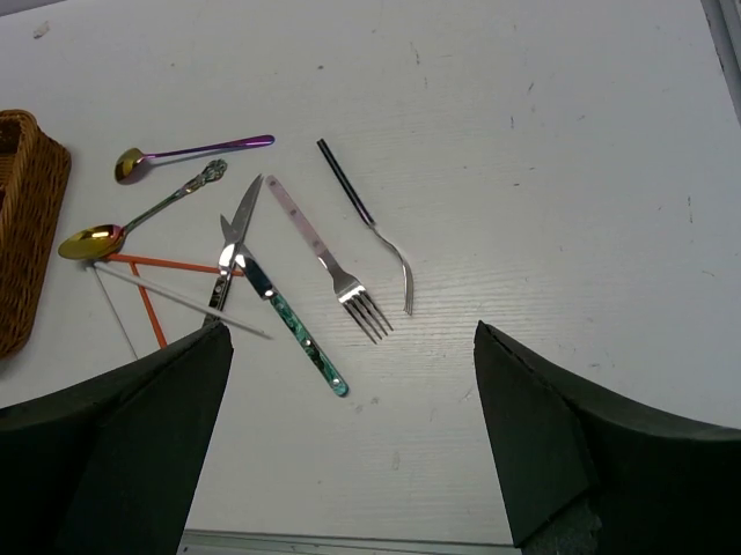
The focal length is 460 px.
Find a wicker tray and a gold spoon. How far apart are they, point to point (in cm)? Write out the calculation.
Wicker tray: at (35, 162), depth ≈ 50.8 cm
Gold spoon: at (98, 242), depth ≈ 48.9 cm
Gap across the image ≈ 12.6 cm
Depth gap = 50.8 − 48.9 = 1.9 cm
Distance = √(gap across the image² + depth gap²) = √(12.6² + 1.9²) = 12.7 cm
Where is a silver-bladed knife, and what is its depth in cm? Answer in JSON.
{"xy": [237, 230], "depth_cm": 47.1}
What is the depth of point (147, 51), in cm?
59.3
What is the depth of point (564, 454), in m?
0.082
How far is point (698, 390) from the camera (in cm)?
33.5
